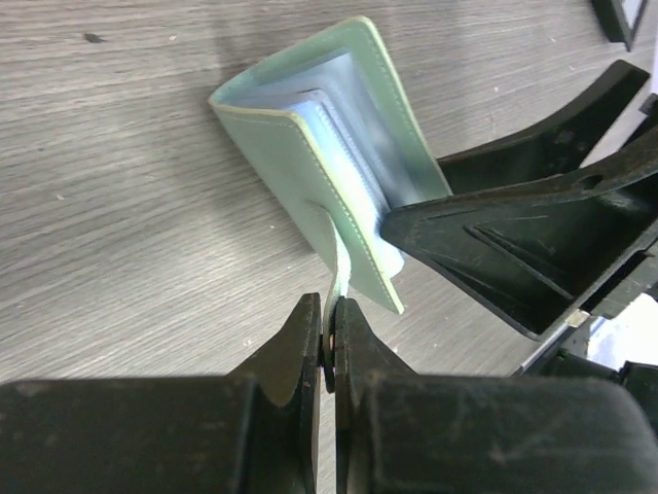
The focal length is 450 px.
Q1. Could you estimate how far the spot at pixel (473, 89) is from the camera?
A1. 31.9 centimetres

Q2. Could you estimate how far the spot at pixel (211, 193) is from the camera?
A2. 20.5 centimetres

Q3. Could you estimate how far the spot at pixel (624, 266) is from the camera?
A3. 16.5 centimetres

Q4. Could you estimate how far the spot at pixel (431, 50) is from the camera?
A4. 28.2 centimetres

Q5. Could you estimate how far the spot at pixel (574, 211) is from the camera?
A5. 16.3 centimetres

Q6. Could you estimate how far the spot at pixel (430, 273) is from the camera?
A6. 33.0 centimetres

